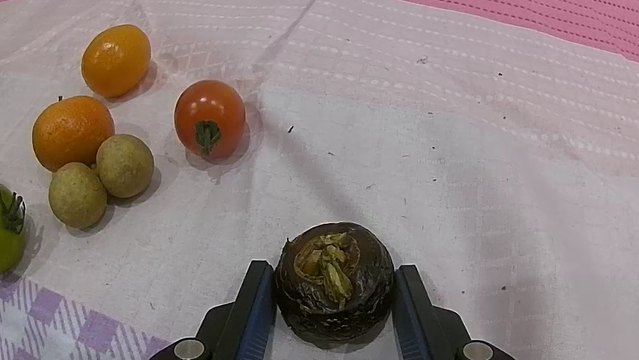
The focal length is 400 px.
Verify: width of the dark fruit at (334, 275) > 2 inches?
no
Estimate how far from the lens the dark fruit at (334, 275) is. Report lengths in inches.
4.2 inches
